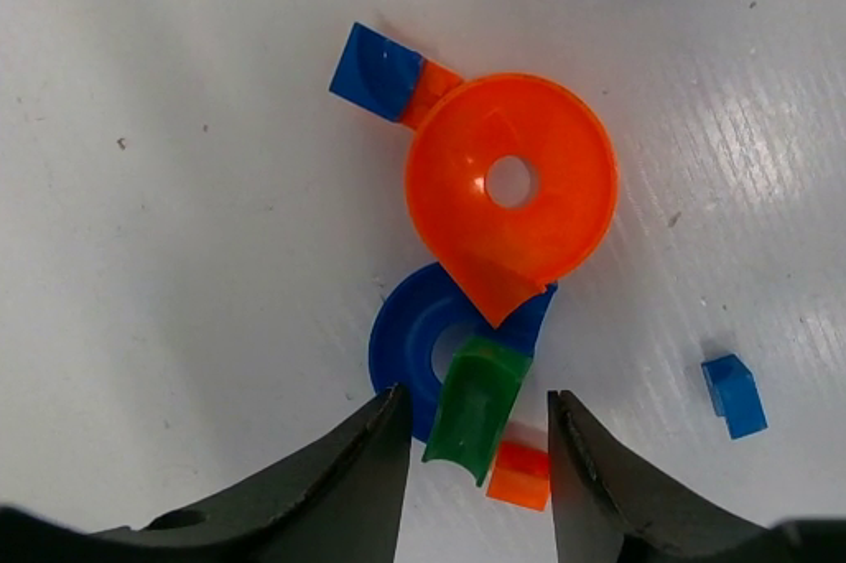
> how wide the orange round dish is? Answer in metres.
That'd be about 0.046 meters.
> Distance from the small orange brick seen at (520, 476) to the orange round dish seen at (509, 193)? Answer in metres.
About 0.073 meters, straight-line.
